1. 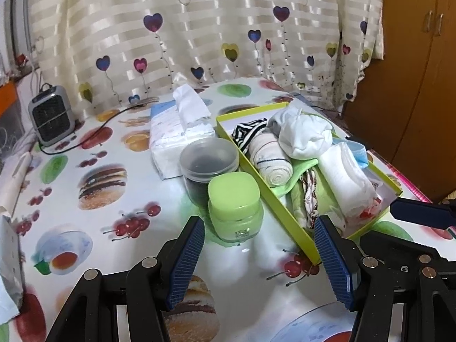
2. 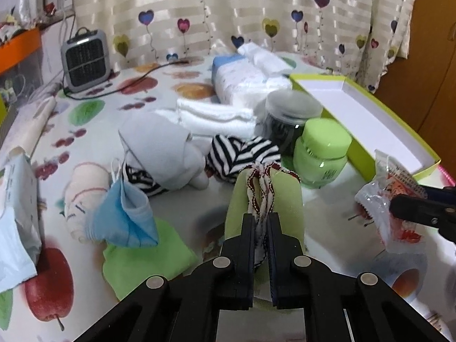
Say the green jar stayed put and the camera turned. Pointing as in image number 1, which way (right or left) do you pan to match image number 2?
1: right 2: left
2
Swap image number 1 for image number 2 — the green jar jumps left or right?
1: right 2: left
1
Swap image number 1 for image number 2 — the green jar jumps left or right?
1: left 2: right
2
